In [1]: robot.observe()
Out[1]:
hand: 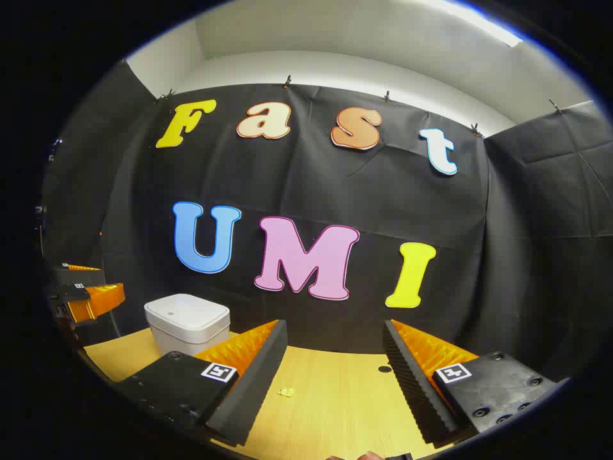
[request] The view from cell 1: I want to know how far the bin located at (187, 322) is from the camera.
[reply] 37.4 centimetres.
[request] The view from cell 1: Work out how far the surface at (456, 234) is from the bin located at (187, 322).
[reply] 94.1 centimetres.
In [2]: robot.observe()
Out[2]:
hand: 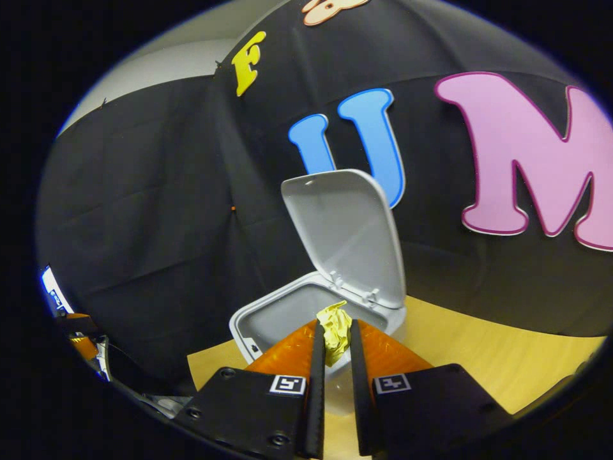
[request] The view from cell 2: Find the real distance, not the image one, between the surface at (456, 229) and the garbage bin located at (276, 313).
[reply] 40.0 centimetres.
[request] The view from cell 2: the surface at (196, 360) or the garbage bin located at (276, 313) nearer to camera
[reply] The garbage bin located at (276, 313).
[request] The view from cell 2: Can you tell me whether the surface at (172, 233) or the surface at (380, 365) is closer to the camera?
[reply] The surface at (380, 365).
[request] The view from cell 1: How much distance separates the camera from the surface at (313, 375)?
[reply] 53.1 centimetres.
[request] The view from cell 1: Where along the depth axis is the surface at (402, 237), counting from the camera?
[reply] 67.0 centimetres.
